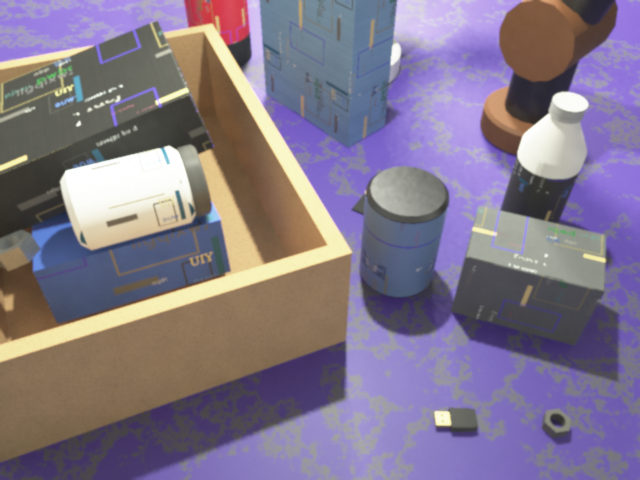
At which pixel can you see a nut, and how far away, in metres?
(17,250), 0.497 metres

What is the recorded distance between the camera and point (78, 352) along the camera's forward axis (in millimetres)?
413

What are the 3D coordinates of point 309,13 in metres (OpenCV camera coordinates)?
(-0.012, -0.255, 0.667)

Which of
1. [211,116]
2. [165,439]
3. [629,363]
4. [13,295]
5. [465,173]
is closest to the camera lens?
[165,439]

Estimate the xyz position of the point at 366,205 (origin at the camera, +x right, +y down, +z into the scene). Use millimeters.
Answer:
(41, -31, 526)

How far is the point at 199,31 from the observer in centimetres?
69.7

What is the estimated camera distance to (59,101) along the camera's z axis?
1.836ft

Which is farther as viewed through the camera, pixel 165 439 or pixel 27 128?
pixel 27 128

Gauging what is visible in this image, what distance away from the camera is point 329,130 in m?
0.751

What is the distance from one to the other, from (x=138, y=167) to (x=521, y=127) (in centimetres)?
45.8

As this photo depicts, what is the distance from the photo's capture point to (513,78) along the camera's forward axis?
70.9cm

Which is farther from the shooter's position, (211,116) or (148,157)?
(211,116)

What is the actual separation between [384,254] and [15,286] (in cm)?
36.2

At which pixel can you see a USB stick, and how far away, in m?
(457,420), 0.482 m

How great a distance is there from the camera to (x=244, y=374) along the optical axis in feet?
1.695

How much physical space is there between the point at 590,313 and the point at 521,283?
63 millimetres

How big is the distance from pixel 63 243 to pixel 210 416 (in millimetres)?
200

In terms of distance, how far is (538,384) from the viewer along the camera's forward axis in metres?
0.514

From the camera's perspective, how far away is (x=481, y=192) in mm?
685
